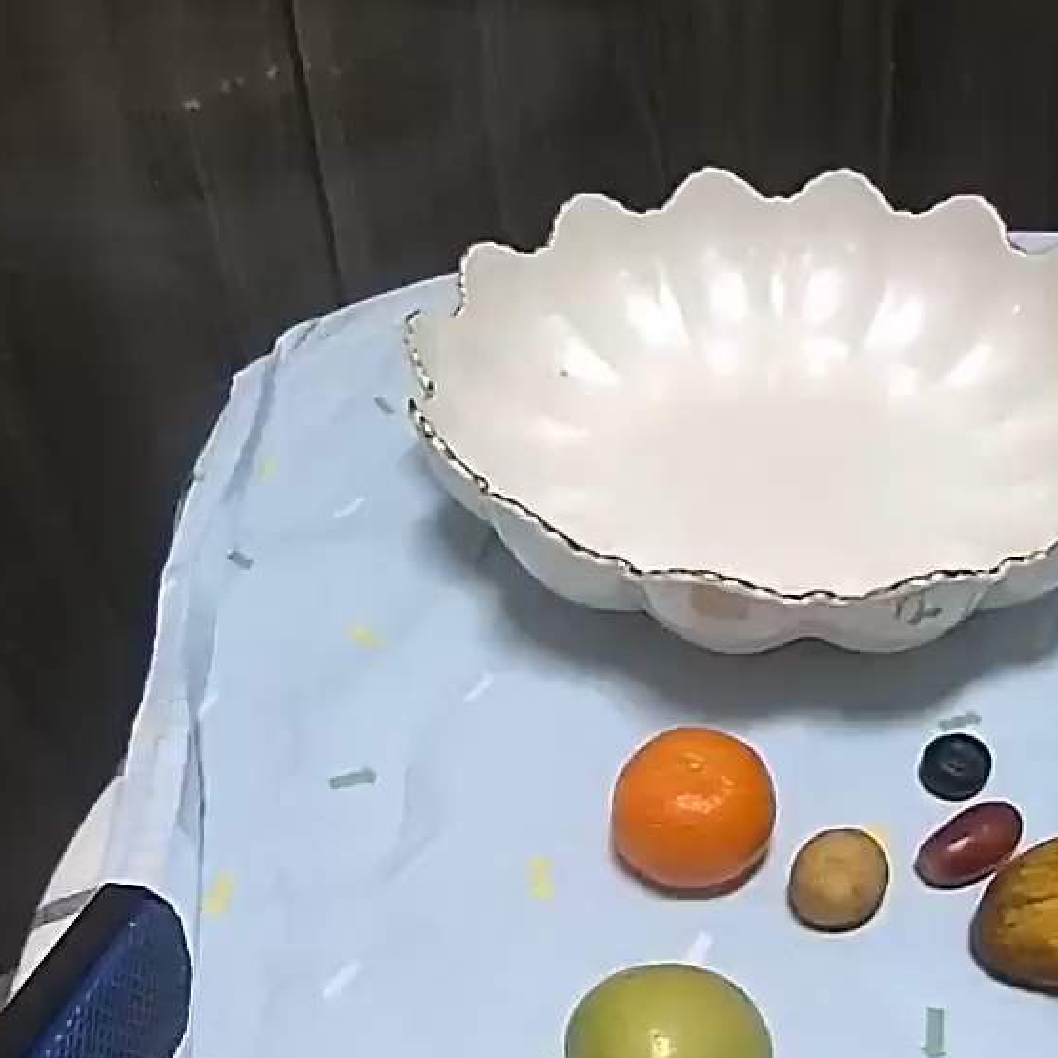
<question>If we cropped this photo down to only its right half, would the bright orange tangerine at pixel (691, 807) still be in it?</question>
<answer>Yes</answer>
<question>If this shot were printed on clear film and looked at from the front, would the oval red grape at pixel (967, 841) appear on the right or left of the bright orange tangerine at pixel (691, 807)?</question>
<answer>Right</answer>
